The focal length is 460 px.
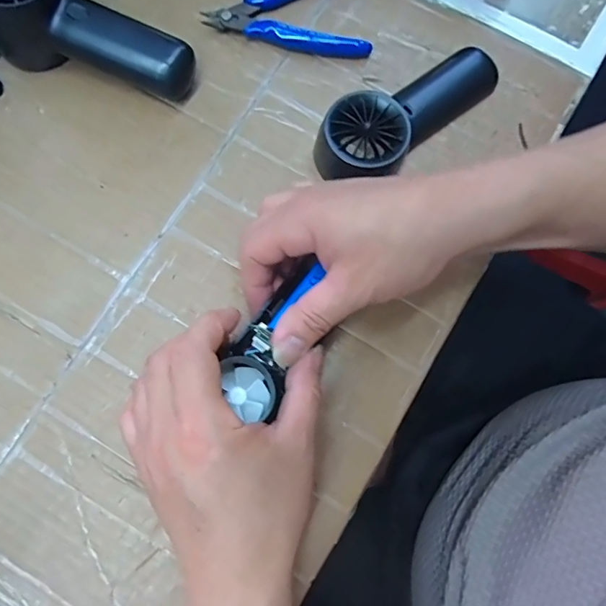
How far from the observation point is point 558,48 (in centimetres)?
37.7

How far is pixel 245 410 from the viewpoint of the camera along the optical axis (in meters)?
0.243

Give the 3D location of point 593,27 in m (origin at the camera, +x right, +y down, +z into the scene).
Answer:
(0.221, -0.212, 0.386)

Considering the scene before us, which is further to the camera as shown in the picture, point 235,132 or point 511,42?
point 511,42

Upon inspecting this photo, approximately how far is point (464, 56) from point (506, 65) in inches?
1.53

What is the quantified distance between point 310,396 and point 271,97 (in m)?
0.225

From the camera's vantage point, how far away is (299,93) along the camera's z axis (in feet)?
1.131

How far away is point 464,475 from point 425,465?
0.158 feet

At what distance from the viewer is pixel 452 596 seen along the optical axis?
0.285 metres

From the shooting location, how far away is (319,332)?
0.248m

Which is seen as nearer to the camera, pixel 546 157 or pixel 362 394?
pixel 546 157

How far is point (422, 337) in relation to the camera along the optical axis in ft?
1.017

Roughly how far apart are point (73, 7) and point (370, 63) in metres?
0.210

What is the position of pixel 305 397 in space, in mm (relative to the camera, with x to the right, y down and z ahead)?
(0, 50, 241)

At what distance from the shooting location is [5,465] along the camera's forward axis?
0.839 feet

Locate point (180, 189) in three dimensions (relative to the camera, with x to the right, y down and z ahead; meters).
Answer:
(-0.086, -0.079, 0.314)

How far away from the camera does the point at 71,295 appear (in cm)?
28.6

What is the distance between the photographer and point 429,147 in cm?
34.5

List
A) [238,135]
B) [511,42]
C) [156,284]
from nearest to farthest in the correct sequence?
1. [156,284]
2. [238,135]
3. [511,42]

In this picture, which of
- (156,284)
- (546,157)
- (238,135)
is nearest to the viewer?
(546,157)

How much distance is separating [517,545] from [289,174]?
0.895 ft

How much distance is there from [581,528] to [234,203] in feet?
0.918

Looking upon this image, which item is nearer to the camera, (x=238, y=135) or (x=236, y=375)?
(x=236, y=375)
